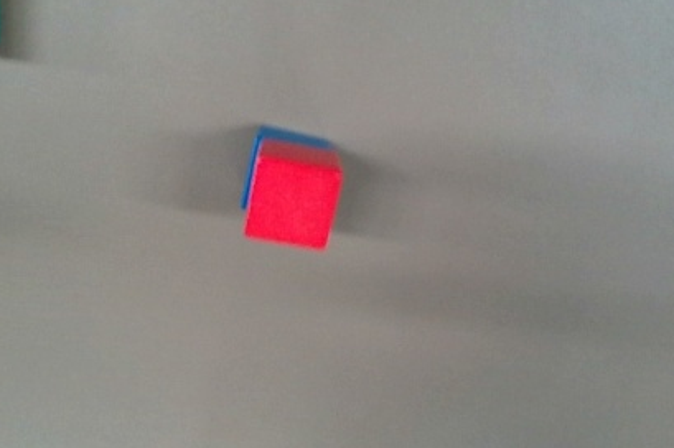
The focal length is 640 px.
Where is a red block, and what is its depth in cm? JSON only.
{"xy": [295, 182], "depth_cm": 36.0}
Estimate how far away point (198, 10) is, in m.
0.413
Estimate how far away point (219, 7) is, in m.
0.412
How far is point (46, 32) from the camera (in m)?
0.414
